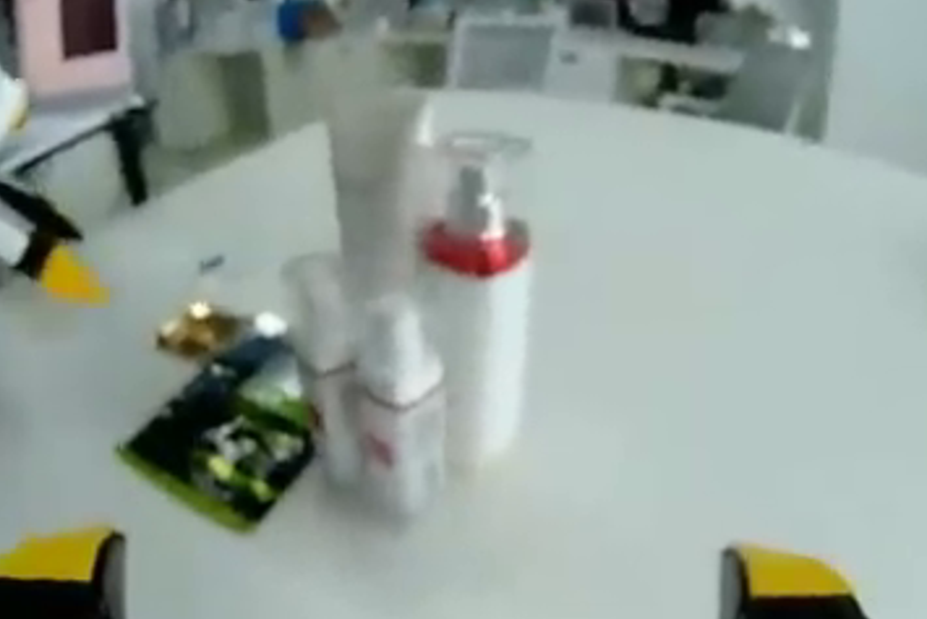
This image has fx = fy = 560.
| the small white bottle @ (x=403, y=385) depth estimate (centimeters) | 20.7 |
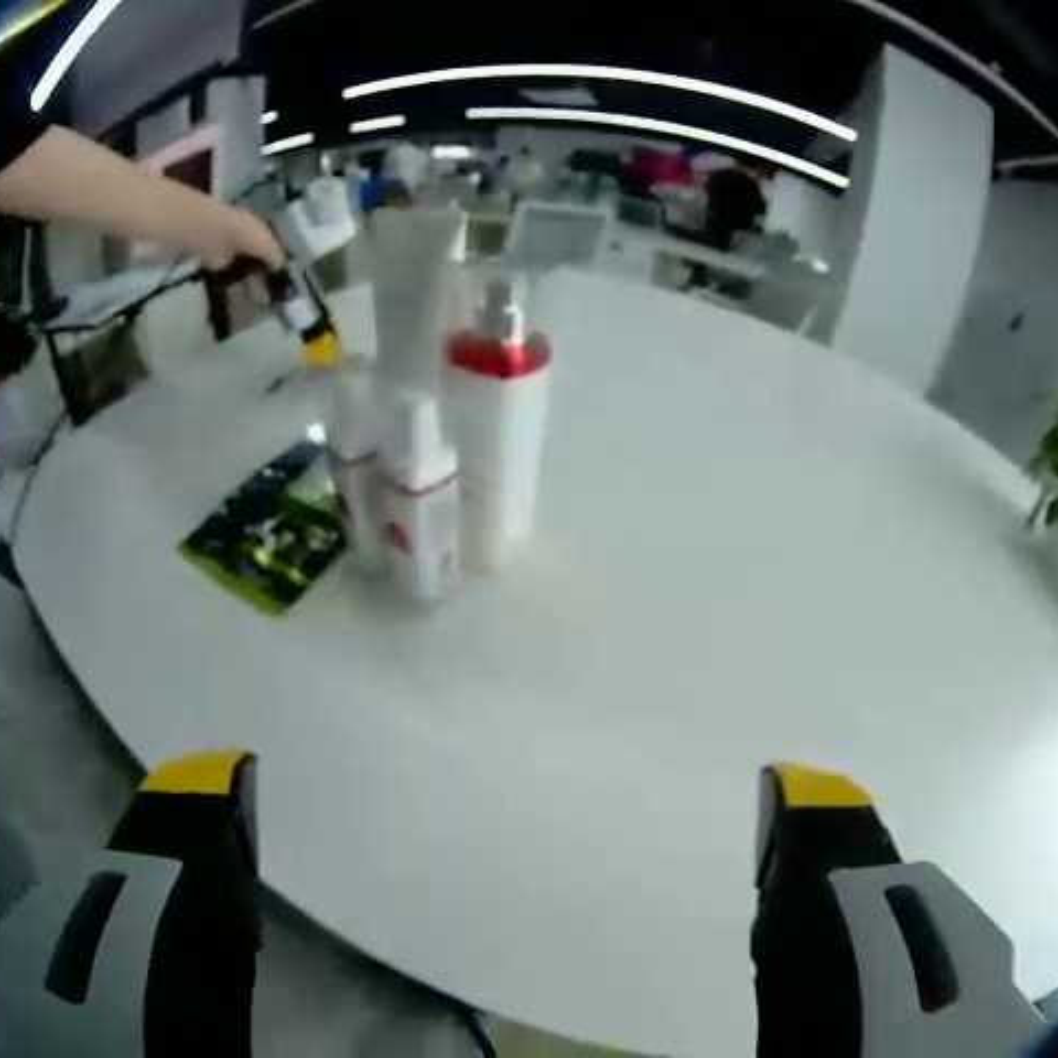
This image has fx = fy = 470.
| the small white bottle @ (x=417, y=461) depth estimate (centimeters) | 18.2 |
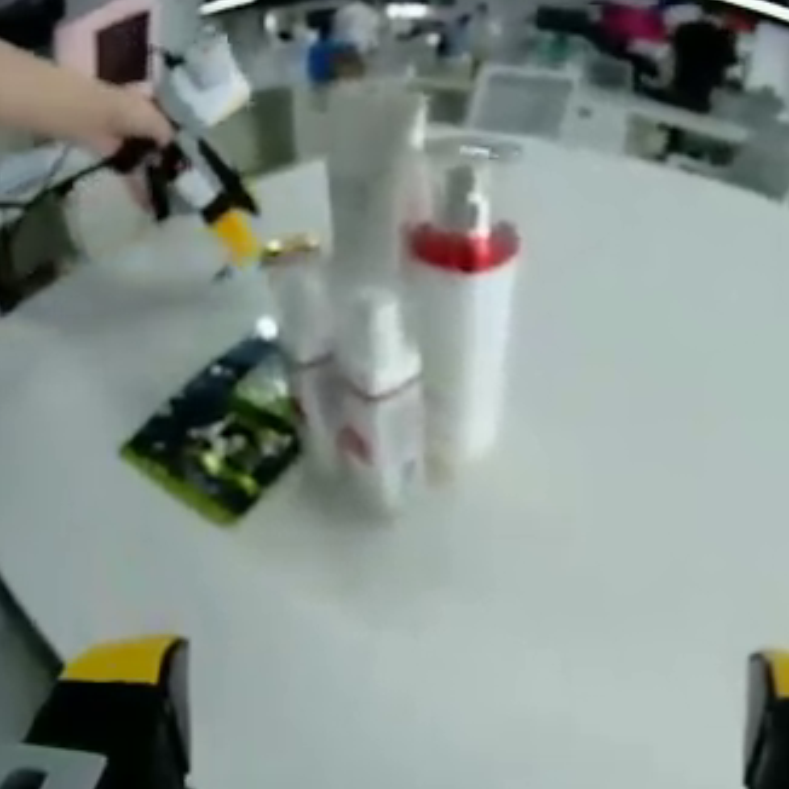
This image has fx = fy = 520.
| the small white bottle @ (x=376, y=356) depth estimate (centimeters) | 18.9 |
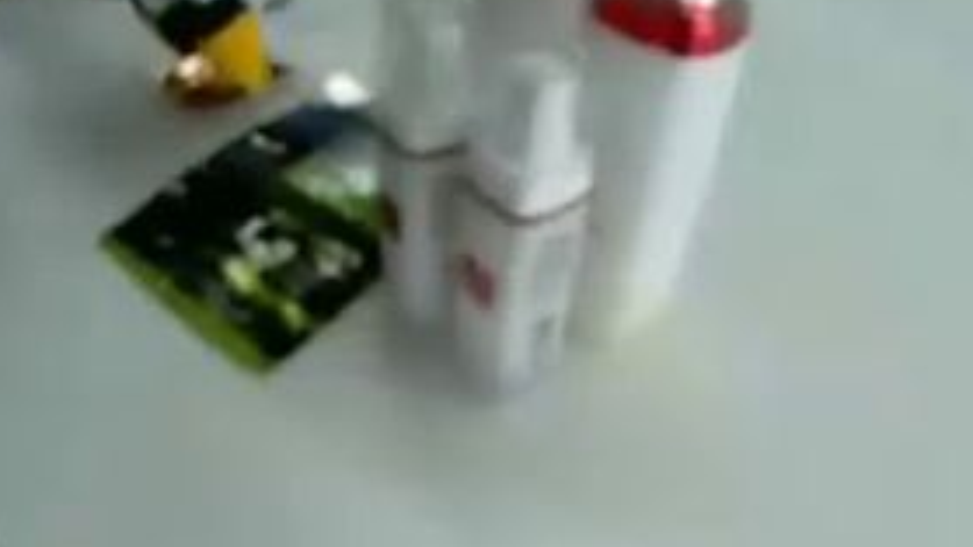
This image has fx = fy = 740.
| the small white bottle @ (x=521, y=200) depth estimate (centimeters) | 18.8 |
